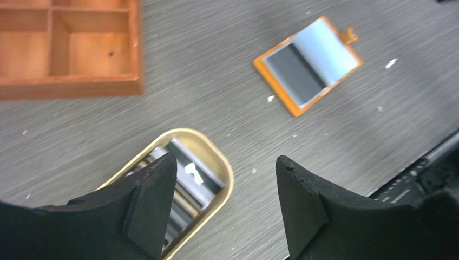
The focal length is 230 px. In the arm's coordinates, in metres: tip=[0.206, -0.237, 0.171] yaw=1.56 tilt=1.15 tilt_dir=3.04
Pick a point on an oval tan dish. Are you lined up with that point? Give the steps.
Oval tan dish: pixel (190, 137)
Where the gripper would land, going straight down: (204, 176)
Error right in the picture ≈ -0.018 m
Error up in the picture ≈ 0.044 m
Picture right, in the arm's axes = (cos(yaw), sin(yaw)) = (cos(1.56), sin(1.56)) = (0.011, 1.000)
Picture up, in the arm's axes = (-sin(yaw), cos(yaw)) = (-1.000, 0.011)
Move = error right · picture right + error up · picture up = -0.018 · (0.011, 1.000) + 0.044 · (-1.000, 0.011) = (-0.044, -0.018) m
Goal = tip + move = (0.206, -0.237) + (-0.044, -0.018) = (0.162, -0.255) m
Distance to move = √((-0.044)² + (-0.018)²) = 0.048 m
Lined up (within 0.02 m)? 0.048 ≥ 0.02, so no
